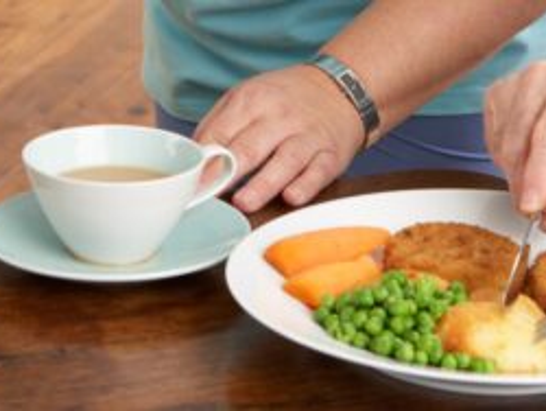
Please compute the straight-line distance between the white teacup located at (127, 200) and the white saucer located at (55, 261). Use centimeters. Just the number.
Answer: 7
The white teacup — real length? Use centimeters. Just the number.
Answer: 11
